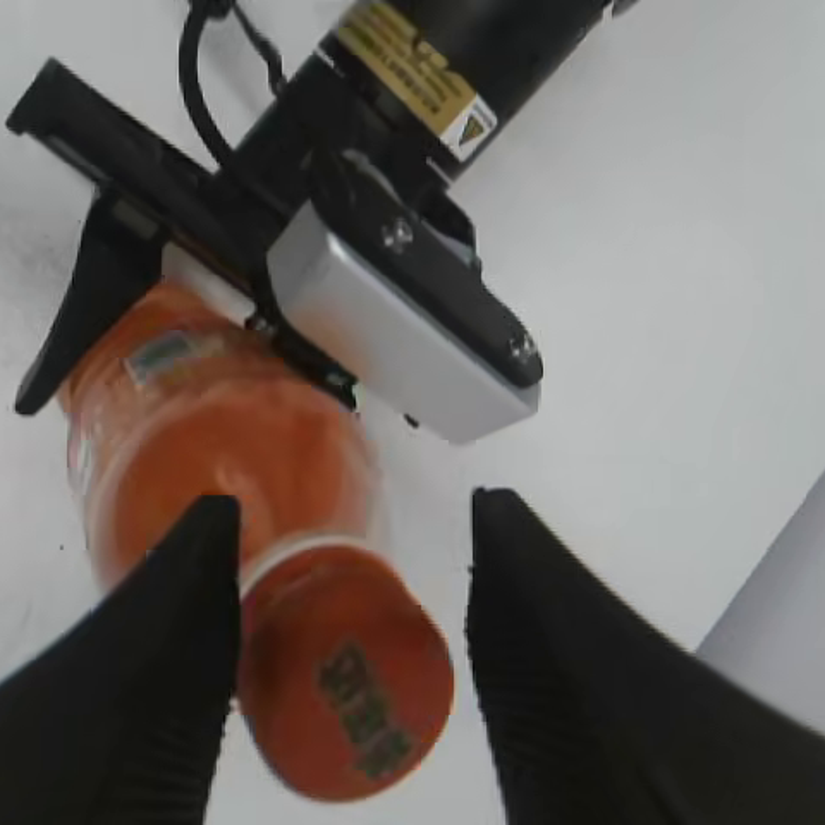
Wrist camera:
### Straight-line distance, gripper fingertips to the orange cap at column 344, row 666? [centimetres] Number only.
1.7

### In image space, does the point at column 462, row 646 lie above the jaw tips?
no

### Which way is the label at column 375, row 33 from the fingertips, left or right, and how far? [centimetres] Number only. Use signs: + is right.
+0.6

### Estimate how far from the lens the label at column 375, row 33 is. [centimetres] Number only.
22.2

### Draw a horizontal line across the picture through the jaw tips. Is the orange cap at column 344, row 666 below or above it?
below

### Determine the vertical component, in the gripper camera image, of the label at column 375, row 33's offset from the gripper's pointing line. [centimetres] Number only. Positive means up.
+6.4

